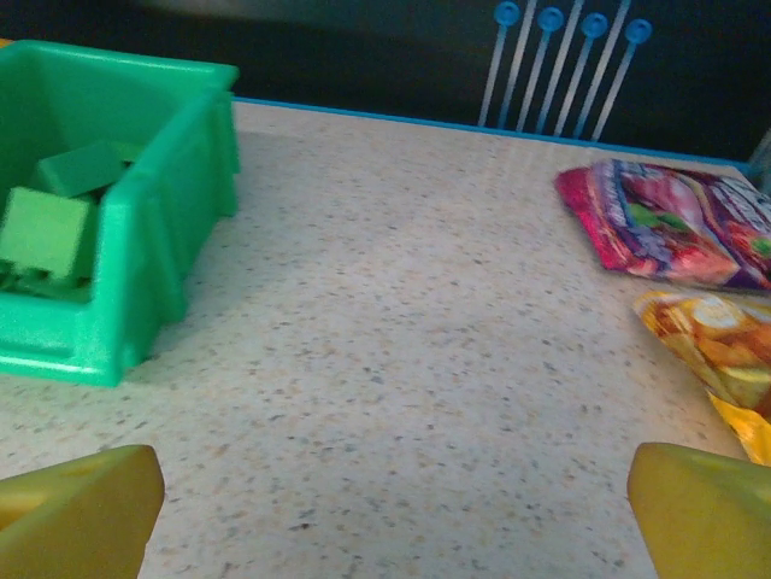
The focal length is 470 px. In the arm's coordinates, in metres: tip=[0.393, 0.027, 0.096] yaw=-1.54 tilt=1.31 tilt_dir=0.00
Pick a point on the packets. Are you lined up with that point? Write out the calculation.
Packets: at (674, 223)
Spot straight below the gripper: below the picture
Error right in the picture ≈ 0.172 m
Error up in the picture ≈ 0.188 m
Picture right, in the arm's axes = (cos(yaw), sin(yaw)) = (cos(-1.54), sin(-1.54)) = (0.031, -1.000)
Picture up, in the arm's axes = (-sin(yaw), cos(yaw)) = (1.000, 0.031)
Move = error right * picture right + error up * picture up = 0.172 * (0.031, -1.000) + 0.188 * (1.000, 0.031) = (0.193, -0.166) m
New position = tip + move = (0.393, 0.027) + (0.193, -0.166) = (0.586, -0.139) m
Length of the move = sqrt(0.193^2 + (-0.166)^2) = 0.255 m
Lined up (within 0.02 m)? 0.255 >= 0.02, so no
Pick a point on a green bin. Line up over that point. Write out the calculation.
Green bin: at (145, 229)
Spot straight below the gripper: below the picture
Error right in the picture ≈ -0.092 m
Error up in the picture ≈ 0.102 m
Picture right, in the arm's axes = (cos(yaw), sin(yaw)) = (cos(-1.54), sin(-1.54)) = (0.031, -1.000)
Picture up, in the arm's axes = (-sin(yaw), cos(yaw)) = (1.000, 0.031)
Move = error right * picture right + error up * picture up = -0.092 * (0.031, -1.000) + 0.102 * (1.000, 0.031) = (0.099, 0.095) m
New position = tip + move = (0.393, 0.027) + (0.099, 0.095) = (0.492, 0.122) m
Length of the move = sqrt(0.099^2 + 0.095^2) = 0.137 m
Already lined up (within 0.02 m)? 0.137 >= 0.02, so no
